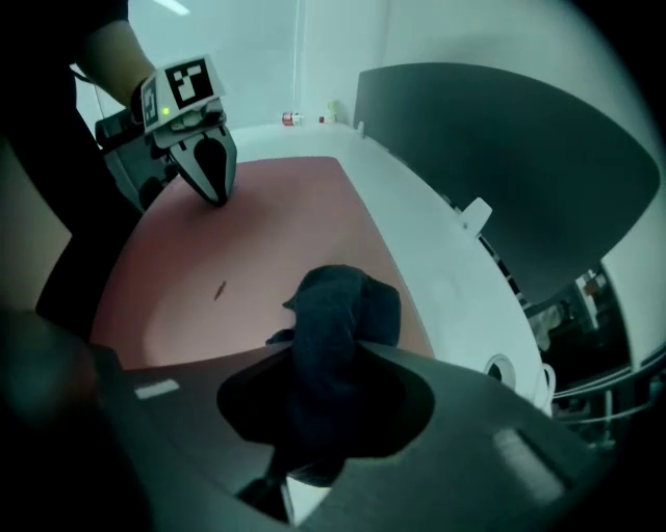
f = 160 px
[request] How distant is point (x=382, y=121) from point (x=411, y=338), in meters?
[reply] About 0.563 meters apart.
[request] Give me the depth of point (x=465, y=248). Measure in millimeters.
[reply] It's about 192 millimeters away.
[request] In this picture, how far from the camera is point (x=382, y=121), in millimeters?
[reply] 371 millimeters.
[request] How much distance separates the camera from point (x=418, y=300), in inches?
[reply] 5.7 inches.
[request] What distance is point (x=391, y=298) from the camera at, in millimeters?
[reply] Estimated at 118 millimeters.
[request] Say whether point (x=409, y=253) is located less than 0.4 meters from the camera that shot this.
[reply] yes
